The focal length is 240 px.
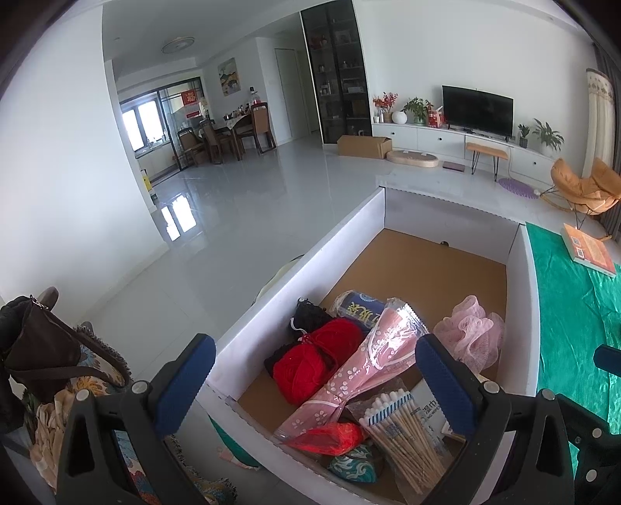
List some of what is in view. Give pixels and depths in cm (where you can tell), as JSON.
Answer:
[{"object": "swabs", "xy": [404, 431], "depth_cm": 17.2}, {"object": "red yarn", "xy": [311, 357], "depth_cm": 21.7}, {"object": "pink pouch", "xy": [365, 361], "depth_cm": 20.7}, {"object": "box", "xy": [526, 295]}, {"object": "loofah", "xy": [472, 330], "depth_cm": 19.6}]

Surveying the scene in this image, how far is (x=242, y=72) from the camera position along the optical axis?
2.950m

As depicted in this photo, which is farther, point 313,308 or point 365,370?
point 313,308

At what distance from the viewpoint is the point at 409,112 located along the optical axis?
225.1 cm

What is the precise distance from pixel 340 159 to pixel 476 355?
2769 millimetres

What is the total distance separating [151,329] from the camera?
3.391 feet

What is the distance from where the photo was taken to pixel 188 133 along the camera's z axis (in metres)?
3.469

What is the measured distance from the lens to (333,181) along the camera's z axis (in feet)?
6.975

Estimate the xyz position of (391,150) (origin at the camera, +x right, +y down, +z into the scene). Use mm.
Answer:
(924, -1405, 2536)

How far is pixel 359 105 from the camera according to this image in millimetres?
2491

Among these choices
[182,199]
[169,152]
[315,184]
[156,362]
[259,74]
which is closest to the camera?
[156,362]

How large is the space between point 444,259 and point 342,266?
7.70 inches

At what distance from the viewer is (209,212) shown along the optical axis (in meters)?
2.002

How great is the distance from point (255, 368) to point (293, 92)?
176.19 inches

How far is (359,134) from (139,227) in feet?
8.964

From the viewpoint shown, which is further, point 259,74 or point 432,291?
point 259,74

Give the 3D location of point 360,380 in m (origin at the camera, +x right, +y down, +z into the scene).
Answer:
(0.044, 0.107, 0.206)

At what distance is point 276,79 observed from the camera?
3047mm
